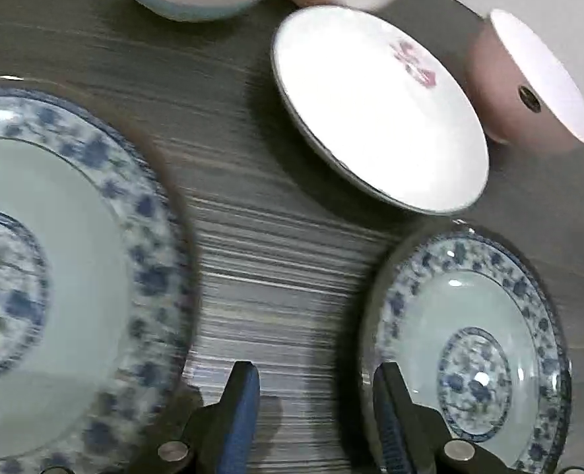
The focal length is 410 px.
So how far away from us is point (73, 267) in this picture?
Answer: 0.15 meters
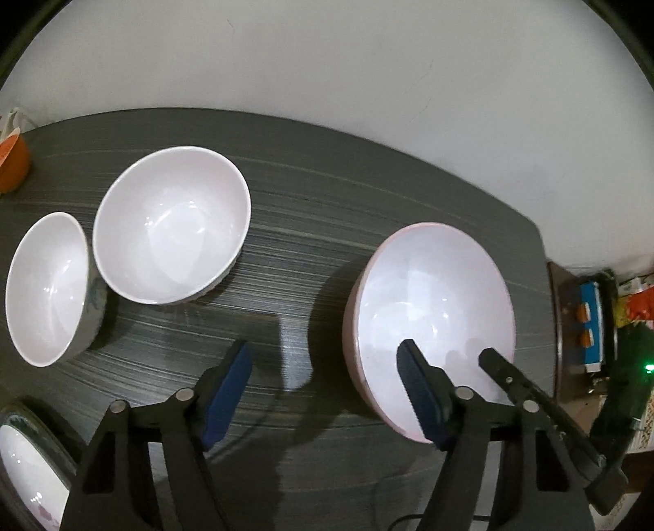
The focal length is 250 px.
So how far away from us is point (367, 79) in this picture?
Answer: 0.20 meters
